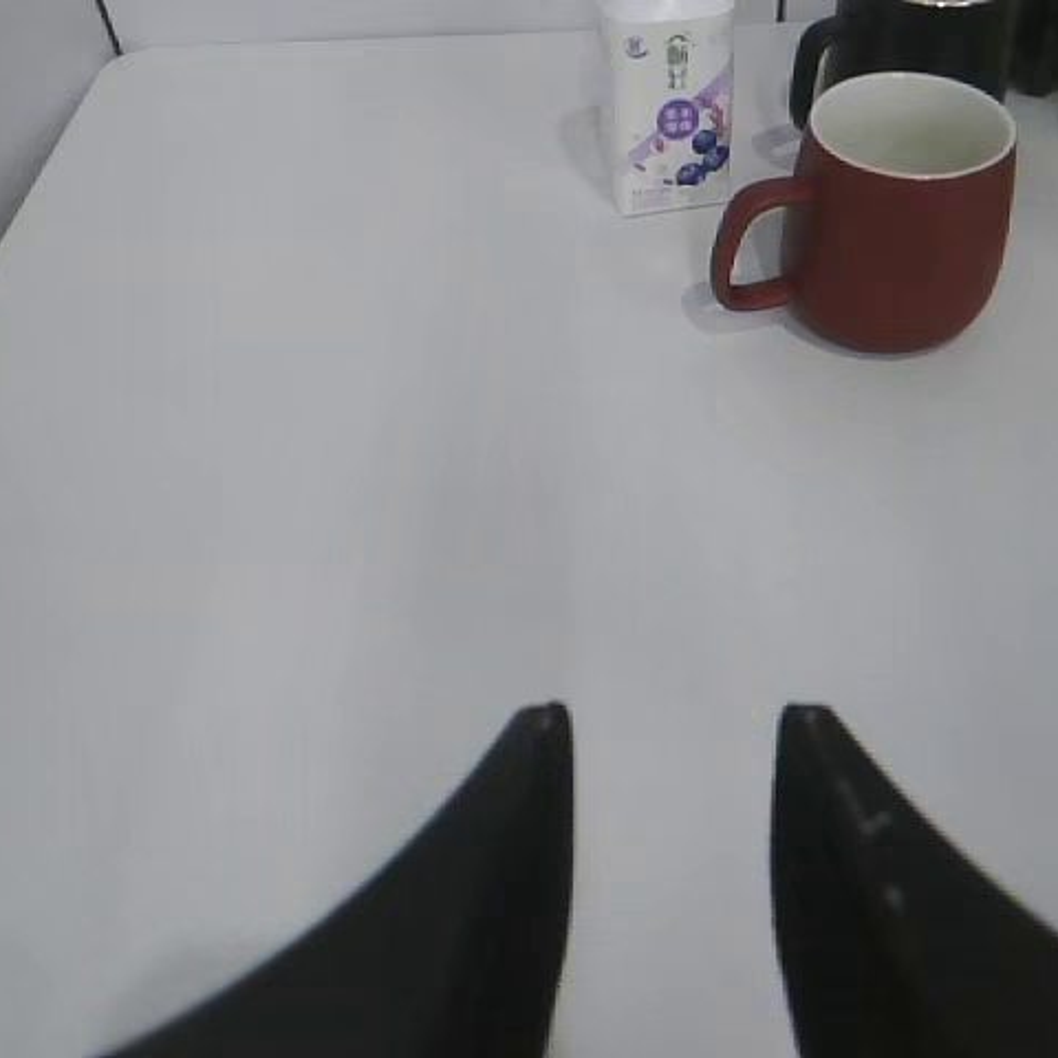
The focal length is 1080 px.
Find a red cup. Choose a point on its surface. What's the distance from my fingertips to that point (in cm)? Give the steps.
Where the fingertips would meet: at (667, 776), depth ~ 12.0 cm
Red cup: at (898, 192), depth ~ 38.9 cm
Forward = object depth - fingertip depth = 38.9 - 12.0 = 26.9 cm
Right of the fingertips ~ 8.8 cm
Down from the fingertips ~ -13.8 cm
Straight-line distance = sqrt(forward**2 + right**2 + down**2) = sqrt(26.9**2 + 8.8**2 + (-13.8)**2) = 31.5 cm
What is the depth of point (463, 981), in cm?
6.8
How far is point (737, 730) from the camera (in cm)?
32.9
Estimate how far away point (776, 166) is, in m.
0.546
